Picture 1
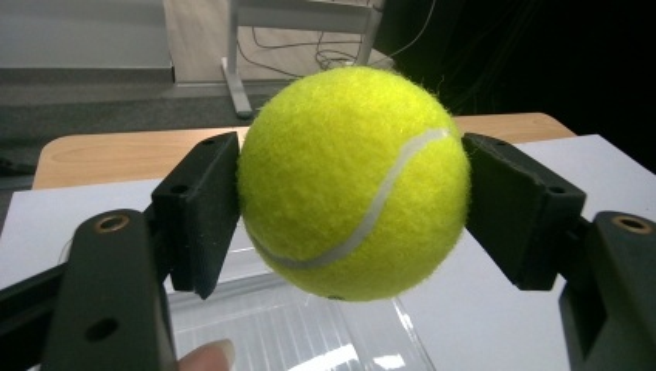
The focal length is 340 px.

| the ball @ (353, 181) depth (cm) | 8.1 |
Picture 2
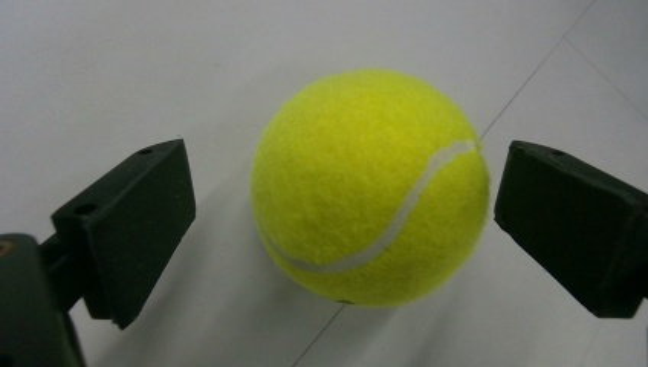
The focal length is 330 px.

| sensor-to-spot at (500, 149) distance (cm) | 15.4 |
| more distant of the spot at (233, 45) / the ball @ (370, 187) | spot at (233, 45) |
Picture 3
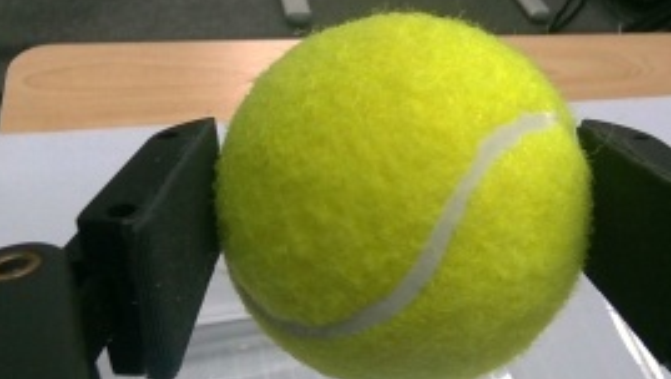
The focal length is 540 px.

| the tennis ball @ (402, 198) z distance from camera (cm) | 8.0 |
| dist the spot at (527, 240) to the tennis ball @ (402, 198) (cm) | 2.1 |
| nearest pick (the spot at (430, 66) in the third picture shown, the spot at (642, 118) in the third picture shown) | spot at (430, 66) in the third picture shown |
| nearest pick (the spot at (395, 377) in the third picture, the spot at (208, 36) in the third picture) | spot at (395, 377) in the third picture |
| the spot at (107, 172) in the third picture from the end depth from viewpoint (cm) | 32.1 |
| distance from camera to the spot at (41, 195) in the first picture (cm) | 26.4 |
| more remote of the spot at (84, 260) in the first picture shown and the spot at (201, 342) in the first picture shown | spot at (201, 342) in the first picture shown |
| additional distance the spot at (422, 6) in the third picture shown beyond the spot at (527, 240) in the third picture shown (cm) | 163.4 |
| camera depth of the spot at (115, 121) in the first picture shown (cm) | 134.5 |
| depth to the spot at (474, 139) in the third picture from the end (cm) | 10.3 |
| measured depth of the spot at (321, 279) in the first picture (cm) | 9.2 |
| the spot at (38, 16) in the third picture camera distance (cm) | 138.3 |
